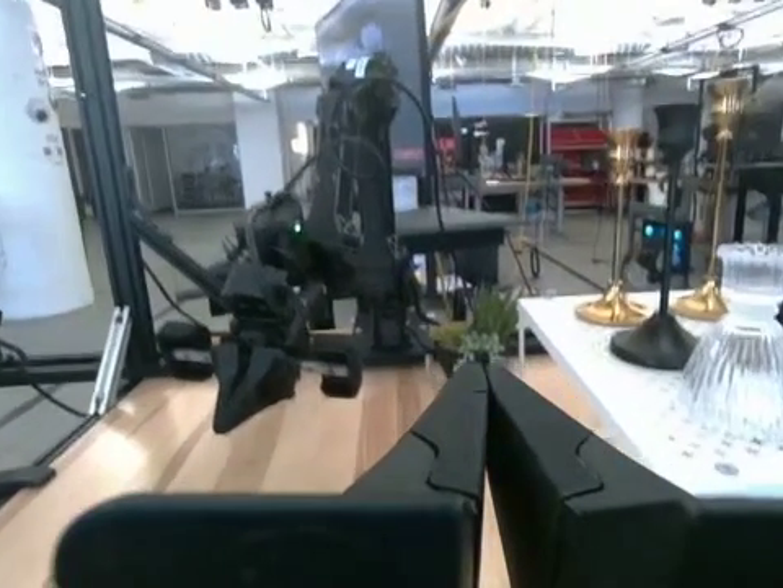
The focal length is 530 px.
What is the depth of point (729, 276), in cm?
27.8
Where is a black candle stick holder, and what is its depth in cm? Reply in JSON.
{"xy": [653, 345], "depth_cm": 35.7}
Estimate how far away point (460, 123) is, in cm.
439.3
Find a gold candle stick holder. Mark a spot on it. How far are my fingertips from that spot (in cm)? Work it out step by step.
Where the fingertips would meet: at (489, 388), depth ≈ 10.9 cm
Gold candle stick holder: at (703, 307), depth ≈ 44.9 cm
Ahead = object depth - fingertip depth = 44.9 - 10.9 = 34.0 cm
Right of the fingertips ≈ 21.5 cm
Down from the fingertips ≈ -1.0 cm
Distance = sqrt(ahead^2 + right^2 + down^2) = sqrt(34.0^2 + 21.5^2 + (-1.0)^2) = 40.2 cm
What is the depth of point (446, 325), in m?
0.708
